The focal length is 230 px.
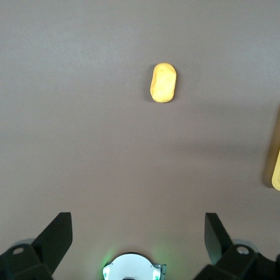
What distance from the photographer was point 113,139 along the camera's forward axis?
62.2 cm

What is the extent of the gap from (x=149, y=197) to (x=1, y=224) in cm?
47.7

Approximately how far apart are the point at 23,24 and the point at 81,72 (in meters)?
0.174

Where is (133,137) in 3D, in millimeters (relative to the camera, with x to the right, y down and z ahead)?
(-16, -5, 616)

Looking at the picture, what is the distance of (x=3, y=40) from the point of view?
1.895ft

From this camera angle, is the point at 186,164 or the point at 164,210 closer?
the point at 186,164

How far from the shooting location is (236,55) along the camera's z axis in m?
0.539

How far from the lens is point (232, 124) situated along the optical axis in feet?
1.916

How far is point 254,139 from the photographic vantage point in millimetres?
590

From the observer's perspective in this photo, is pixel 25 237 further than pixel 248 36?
Yes

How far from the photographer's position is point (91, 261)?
0.743m

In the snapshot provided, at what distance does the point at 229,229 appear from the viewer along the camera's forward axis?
2.190 feet

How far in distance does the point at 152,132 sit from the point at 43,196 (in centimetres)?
38.3

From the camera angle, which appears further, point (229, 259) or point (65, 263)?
point (65, 263)

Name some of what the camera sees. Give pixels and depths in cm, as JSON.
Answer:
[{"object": "potato", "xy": [162, 82], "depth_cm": 52.4}]

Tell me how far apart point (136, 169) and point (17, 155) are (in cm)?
34.0

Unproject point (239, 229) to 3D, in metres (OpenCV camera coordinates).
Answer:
(0.302, 0.270, 0.664)

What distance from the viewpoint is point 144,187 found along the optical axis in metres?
0.653
